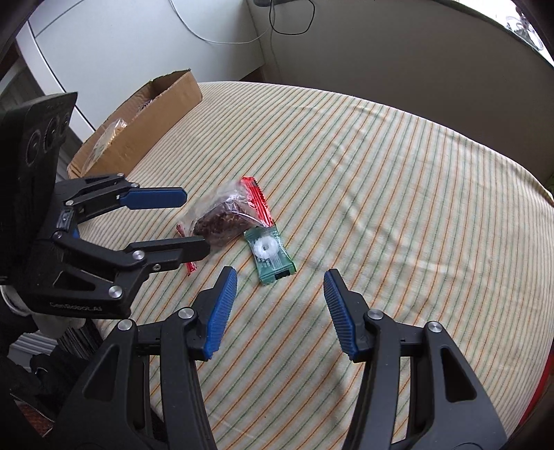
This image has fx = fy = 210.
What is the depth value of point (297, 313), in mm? In camera coordinates, point (297, 313) has a depth of 129 mm.
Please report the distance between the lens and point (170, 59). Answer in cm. In camera coordinates, point (170, 59) has a depth of 39.1 cm.
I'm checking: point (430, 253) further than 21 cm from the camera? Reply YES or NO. NO
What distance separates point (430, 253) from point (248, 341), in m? In the real scene, point (430, 253) and point (248, 341) are separated by 0.144 m, point to point.
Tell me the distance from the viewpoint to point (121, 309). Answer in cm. Point (121, 309) sits 7.3 cm from the camera.
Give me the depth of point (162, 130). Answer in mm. Point (162, 130) lies at roughly 276 mm from the camera.
